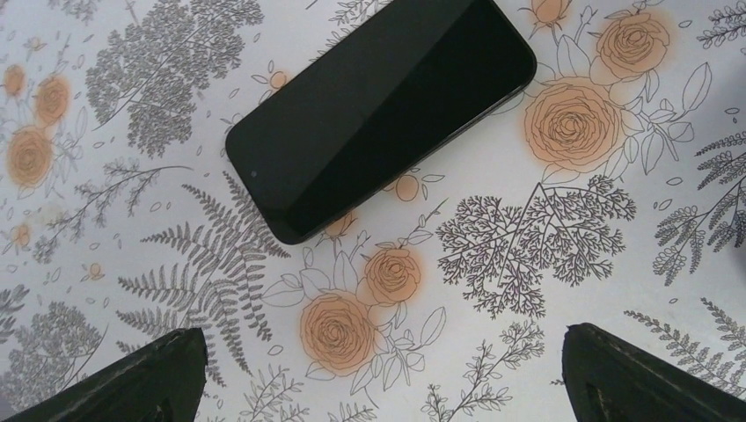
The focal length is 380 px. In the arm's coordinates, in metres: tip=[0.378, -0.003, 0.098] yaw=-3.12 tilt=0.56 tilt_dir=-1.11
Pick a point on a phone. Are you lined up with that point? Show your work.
Phone: pixel (436, 61)
Spot straight below the gripper: (430, 294)
Error right in the picture ≈ 0.006 m
Error up in the picture ≈ 0.109 m
Picture right, in the arm's axes = (cos(yaw), sin(yaw)) = (cos(-3.12), sin(-3.12)) = (-1.000, -0.022)
Picture up, in the arm's axes = (-sin(yaw), cos(yaw)) = (0.022, -1.000)
Move = error right × picture right + error up × picture up = 0.006 × (-1.000, -0.022) + 0.109 × (0.022, -1.000) = (-0.004, -0.109) m
Goal = tip + move = (0.378, -0.003) + (-0.004, -0.109) = (0.374, -0.112) m
Length of the move = √((-0.004)² + (-0.109)²) = 0.109 m
Lined up (within 0.02 m)? 0.109 ≥ 0.02, so no
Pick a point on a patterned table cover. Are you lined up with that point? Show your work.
Patterned table cover: pixel (566, 223)
Spot straight below the gripper: (430, 294)
Error right in the picture ≈ 0.060 m
Error up in the picture ≈ 0.032 m
Picture right, in the arm's axes = (cos(yaw), sin(yaw)) = (cos(-3.12), sin(-3.12)) = (-1.000, -0.022)
Picture up, in the arm's axes = (-sin(yaw), cos(yaw)) = (0.022, -1.000)
Move = error right × picture right + error up × picture up = 0.060 × (-1.000, -0.022) + 0.032 × (0.022, -1.000) = (-0.059, -0.033) m
Goal = tip + move = (0.378, -0.003) + (-0.059, -0.033) = (0.319, -0.036) m
Length of the move = √((-0.059)² + (-0.033)²) = 0.068 m
Lined up (within 0.02 m)? 0.068 ≥ 0.02, so no
